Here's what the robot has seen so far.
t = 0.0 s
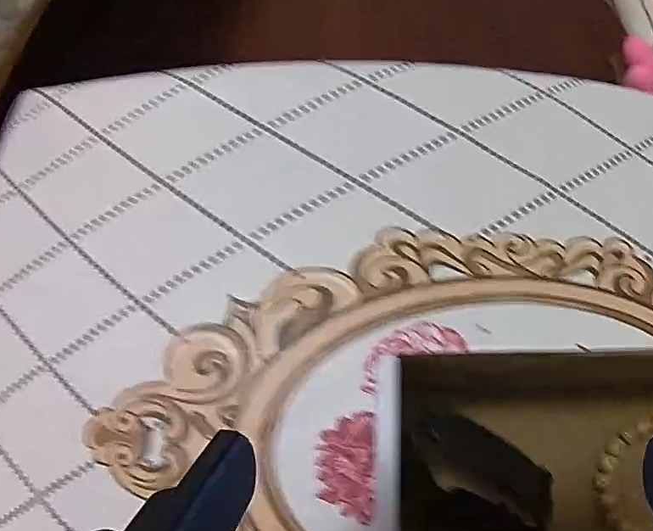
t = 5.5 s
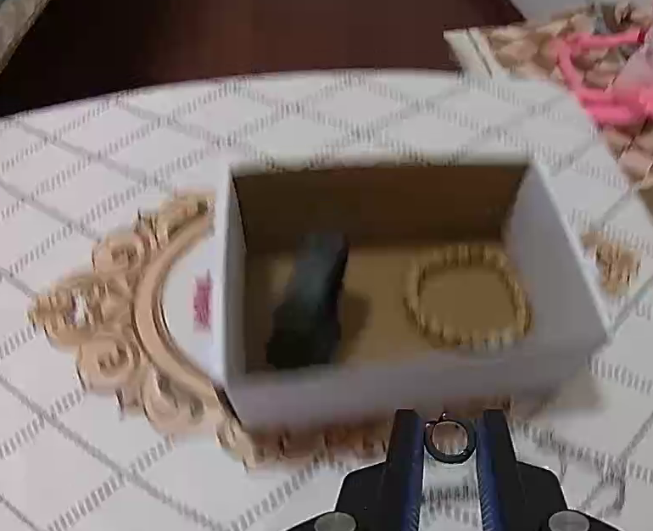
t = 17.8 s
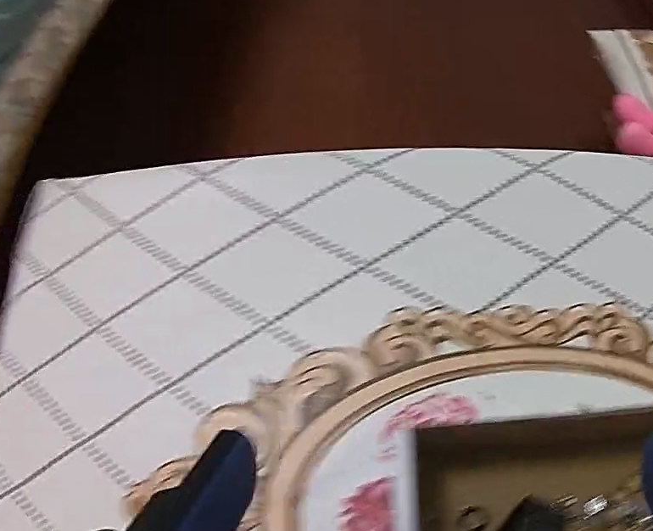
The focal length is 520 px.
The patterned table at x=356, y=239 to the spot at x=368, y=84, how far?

~79.2 centimetres

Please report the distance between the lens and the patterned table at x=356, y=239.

~30.2 centimetres

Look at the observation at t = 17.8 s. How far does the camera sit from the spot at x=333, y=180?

~32.4 centimetres

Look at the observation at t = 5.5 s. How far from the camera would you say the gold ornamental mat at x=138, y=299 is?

~31.3 centimetres

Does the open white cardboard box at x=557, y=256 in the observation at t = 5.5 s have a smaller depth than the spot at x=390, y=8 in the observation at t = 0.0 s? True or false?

true

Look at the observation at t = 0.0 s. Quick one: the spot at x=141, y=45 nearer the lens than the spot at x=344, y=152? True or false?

false

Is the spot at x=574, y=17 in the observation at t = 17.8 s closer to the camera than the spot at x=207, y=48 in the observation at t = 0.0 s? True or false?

false

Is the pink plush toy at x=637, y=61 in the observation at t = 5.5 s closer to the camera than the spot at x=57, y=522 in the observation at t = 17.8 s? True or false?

false

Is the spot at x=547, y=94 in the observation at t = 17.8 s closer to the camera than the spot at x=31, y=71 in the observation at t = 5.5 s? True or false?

true

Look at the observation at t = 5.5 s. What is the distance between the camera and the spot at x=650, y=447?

~25.1 centimetres

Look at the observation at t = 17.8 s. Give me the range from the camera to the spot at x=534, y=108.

~94.8 centimetres

